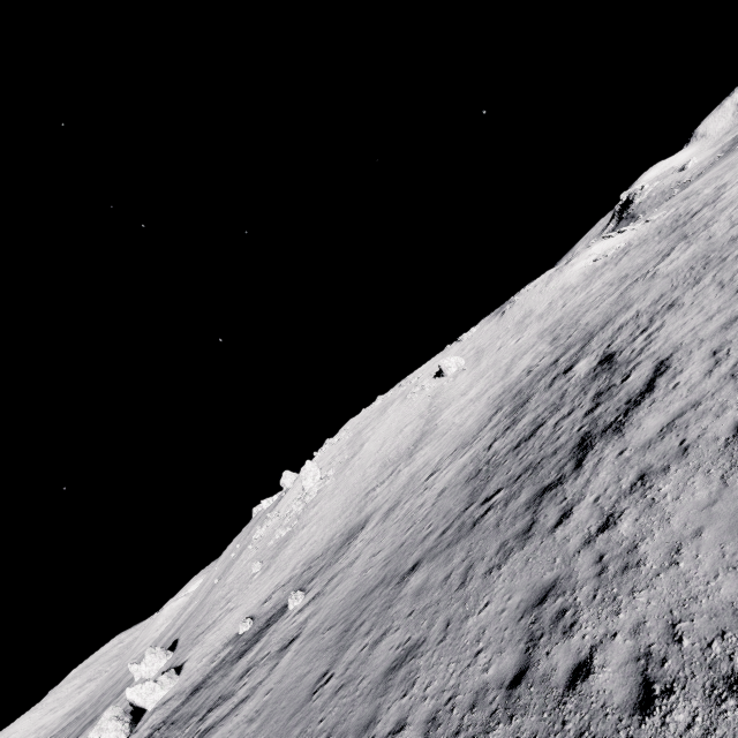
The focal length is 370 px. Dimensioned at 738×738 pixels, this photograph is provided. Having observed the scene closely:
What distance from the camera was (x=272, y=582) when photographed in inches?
1227

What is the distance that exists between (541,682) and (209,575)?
280ft

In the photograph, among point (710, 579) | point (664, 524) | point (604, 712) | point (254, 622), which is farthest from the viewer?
point (254, 622)

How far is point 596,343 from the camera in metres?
20.6

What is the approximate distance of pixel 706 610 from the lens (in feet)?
16.3

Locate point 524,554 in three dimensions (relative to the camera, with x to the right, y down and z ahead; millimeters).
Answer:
(3842, 4585, 9141)

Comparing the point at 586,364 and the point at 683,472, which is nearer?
the point at 683,472

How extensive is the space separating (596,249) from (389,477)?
4045 cm

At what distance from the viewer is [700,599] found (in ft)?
16.9

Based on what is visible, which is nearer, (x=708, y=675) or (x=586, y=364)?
(x=708, y=675)

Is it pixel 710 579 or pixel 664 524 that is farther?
pixel 664 524

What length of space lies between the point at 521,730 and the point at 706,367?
10025 mm

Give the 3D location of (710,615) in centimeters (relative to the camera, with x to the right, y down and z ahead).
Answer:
(451, 325, 487)

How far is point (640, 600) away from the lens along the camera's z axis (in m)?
5.79

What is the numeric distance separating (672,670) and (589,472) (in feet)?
19.3

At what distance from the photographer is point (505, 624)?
7566 millimetres

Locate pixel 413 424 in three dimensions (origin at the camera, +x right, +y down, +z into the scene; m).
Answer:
(4.90, 6.18, 40.75)

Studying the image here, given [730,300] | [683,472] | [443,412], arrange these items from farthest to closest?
[443,412], [730,300], [683,472]

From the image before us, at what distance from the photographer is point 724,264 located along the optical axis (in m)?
16.2

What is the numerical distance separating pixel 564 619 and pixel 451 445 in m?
19.5

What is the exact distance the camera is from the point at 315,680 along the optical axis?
11.8 m

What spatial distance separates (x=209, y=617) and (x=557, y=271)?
58680 millimetres

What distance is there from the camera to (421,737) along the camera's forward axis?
265 inches
